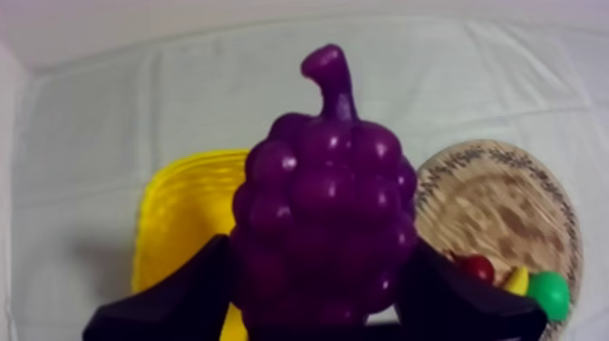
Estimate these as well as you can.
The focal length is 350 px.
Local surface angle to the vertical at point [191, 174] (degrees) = 1
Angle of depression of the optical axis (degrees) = 70
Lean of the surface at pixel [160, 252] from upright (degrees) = 12
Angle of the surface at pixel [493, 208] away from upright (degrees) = 89
